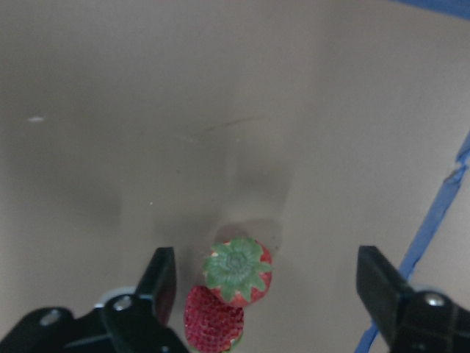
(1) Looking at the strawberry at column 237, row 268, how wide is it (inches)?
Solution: Close to 1.2 inches.
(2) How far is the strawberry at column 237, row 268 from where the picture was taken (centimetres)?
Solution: It's roughly 15.1 centimetres from the lens.
